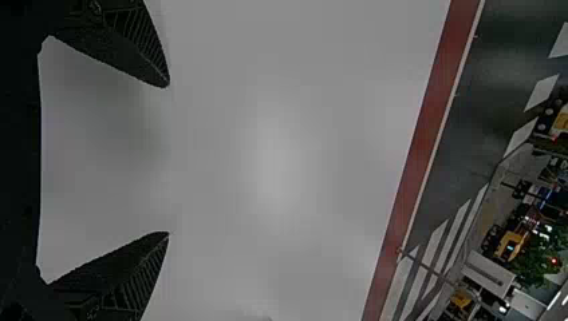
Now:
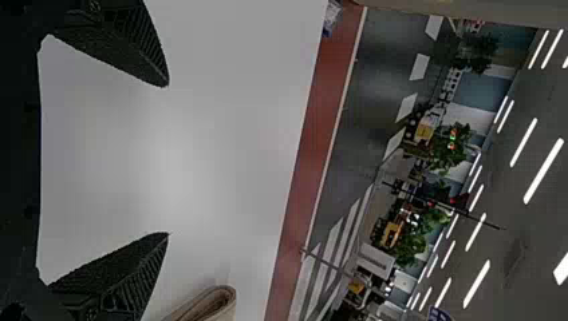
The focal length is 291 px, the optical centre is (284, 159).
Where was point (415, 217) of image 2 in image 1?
[547, 229]
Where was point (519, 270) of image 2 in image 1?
out of view
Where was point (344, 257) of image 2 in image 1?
[448, 264]
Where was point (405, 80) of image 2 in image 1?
[542, 59]
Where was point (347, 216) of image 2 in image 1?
[453, 218]
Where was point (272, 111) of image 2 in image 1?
[391, 77]
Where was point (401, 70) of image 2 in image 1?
[537, 45]
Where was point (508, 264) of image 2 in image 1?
out of view
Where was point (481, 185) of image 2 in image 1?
out of view
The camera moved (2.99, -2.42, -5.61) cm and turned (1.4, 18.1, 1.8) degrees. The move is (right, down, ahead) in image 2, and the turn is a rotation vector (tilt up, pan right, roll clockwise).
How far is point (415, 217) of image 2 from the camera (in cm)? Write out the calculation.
Same point in image 1: (547, 229)
Lens distortion: small
With the camera's turn undone = (547, 229) rotated by (-1.4, -18.1, -1.8) degrees = (416, 217)
Disparity in x = 416 - 415 = 1 px, too small to triangulate
Estimated depth: about 925.7 cm
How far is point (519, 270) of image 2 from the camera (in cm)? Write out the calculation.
Same point in image 1: out of view, so can't triangulate
Estimated depth: about 440.0 cm
